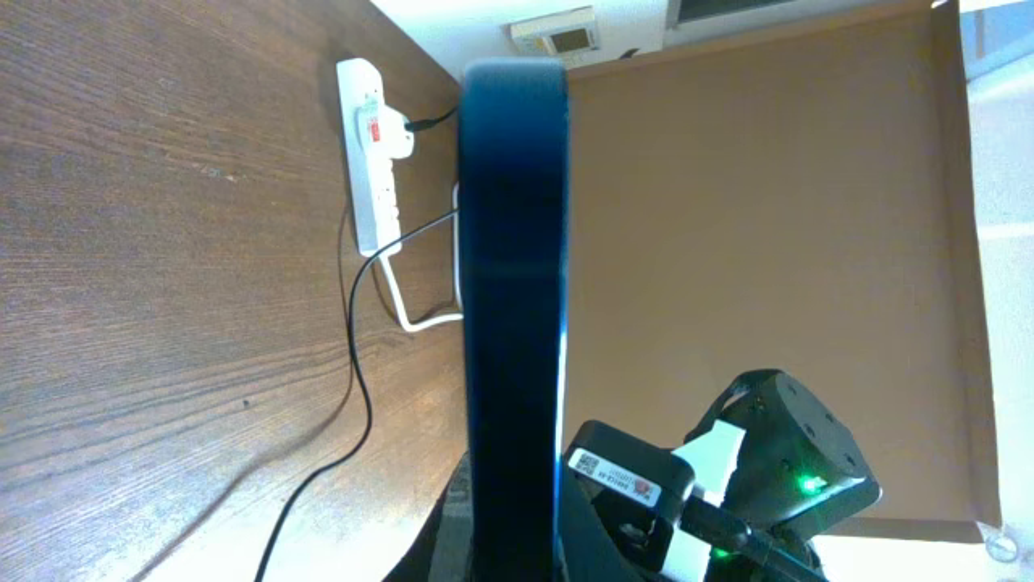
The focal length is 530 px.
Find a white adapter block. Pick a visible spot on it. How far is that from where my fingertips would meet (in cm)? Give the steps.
Where the fingertips would meet: pixel (513, 477), depth ≈ 9.5 cm
White adapter block: pixel (372, 122), depth ≈ 52.7 cm
Forward = object depth − fingertip depth = 52.7 − 9.5 = 43.2 cm
Right of the fingertips ≈ -14.6 cm
Down from the fingertips ≈ -20.5 cm
Straight-line distance = √(forward² + right² + down²) = √(43.2² + (-14.6)² + (-20.5)²) = 50.0 cm
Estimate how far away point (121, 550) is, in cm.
28.3
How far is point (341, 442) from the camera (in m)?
0.491
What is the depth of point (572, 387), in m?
0.983
